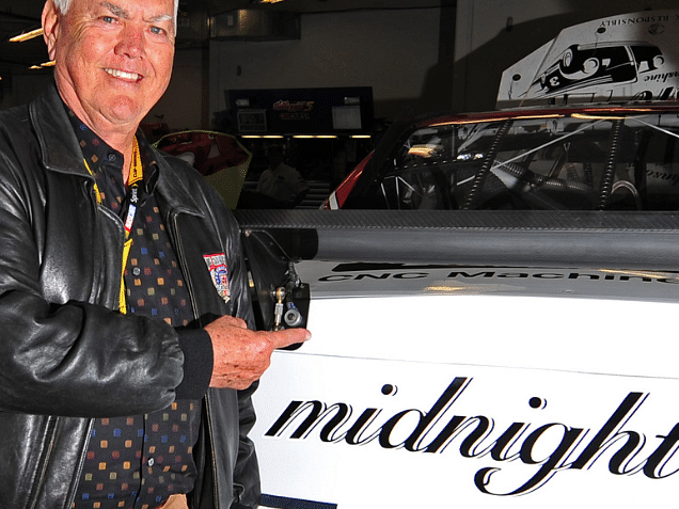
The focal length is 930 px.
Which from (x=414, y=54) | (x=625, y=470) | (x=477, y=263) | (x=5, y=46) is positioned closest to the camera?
(x=625, y=470)

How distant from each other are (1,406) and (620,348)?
0.89 metres

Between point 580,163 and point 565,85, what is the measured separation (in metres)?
1.17

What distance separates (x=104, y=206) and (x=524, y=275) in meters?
0.73

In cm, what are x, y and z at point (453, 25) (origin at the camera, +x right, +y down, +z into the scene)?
(223, -447, 1830)

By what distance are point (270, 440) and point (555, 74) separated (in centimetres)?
280

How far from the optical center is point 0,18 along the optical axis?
2051cm

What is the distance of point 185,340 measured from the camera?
1381 millimetres

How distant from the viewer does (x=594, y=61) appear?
387cm

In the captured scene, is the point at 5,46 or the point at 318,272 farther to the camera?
the point at 5,46

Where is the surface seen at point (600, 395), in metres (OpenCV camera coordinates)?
(0.38, 0.21, 1.33)

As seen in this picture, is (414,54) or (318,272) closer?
(318,272)

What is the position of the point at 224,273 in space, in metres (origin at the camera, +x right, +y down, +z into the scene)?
(-0.20, 0.04, 1.69)

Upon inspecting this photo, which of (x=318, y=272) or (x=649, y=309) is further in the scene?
(x=318, y=272)

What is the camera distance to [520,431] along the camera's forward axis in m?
1.37

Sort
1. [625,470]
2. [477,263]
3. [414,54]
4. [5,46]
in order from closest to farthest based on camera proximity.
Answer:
[625,470], [477,263], [414,54], [5,46]

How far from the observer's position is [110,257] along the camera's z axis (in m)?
1.51

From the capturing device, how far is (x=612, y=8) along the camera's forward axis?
10.5 metres

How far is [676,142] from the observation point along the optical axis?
9.15 feet

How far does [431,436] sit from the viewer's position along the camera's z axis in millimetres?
1423

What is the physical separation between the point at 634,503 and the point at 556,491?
11 cm

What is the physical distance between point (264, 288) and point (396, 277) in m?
0.25

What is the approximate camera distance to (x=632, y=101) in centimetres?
320
